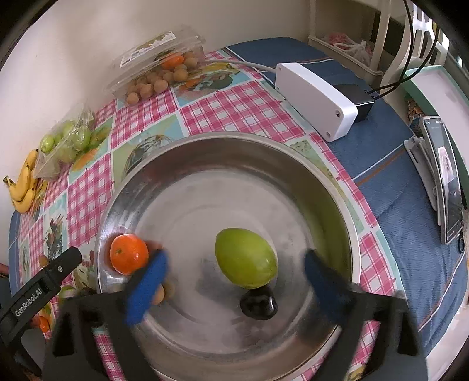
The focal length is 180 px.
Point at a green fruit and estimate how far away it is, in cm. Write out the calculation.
Pixel: (246, 258)
Edges: (220, 269), (269, 244)
Span in pixels = sqrt((269 - 220)^2 + (269 - 244)^2) = 55 px
Real span: about 3.9 cm
Depth = focal length * real span / span in pixels = 180 * 3.9 / 55 = 12.8 cm
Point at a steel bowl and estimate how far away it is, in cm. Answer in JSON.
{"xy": [199, 185], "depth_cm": 17.4}
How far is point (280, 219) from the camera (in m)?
0.15
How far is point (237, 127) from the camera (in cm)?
19.7
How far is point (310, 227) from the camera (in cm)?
14.1
